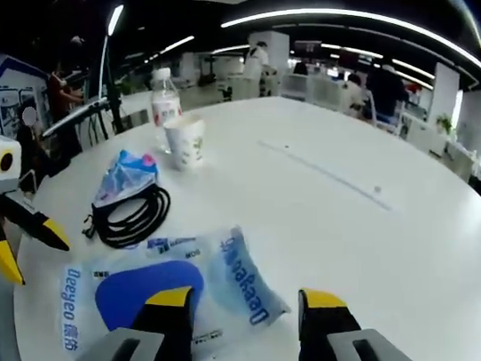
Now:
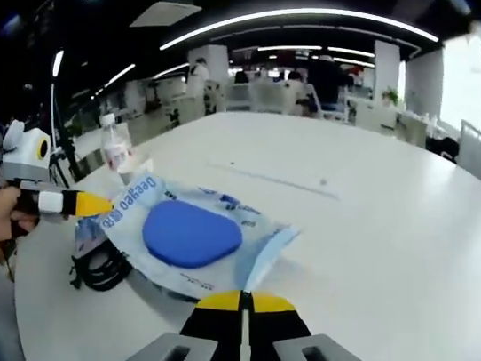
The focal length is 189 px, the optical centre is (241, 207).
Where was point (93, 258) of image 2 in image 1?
[115, 210]
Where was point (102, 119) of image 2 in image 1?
[156, 72]
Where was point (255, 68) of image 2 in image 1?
[315, 63]
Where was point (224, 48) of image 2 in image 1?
[286, 37]
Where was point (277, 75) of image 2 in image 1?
[336, 74]
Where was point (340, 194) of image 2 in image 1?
[391, 206]
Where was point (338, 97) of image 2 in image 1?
[394, 110]
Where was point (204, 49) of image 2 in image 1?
[266, 34]
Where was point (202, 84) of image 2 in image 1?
[260, 68]
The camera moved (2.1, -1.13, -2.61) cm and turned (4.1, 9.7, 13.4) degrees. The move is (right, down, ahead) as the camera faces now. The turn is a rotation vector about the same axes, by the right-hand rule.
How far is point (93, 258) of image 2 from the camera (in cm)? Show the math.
Same point in image 1: (115, 210)
Lens distortion: too large to triangulate
Depth by eye ≈ 21.6 cm
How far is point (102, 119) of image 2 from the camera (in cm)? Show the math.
Same point in image 1: (156, 72)
Lens distortion: too large to triangulate
Depth by eye ≈ 26.4 cm
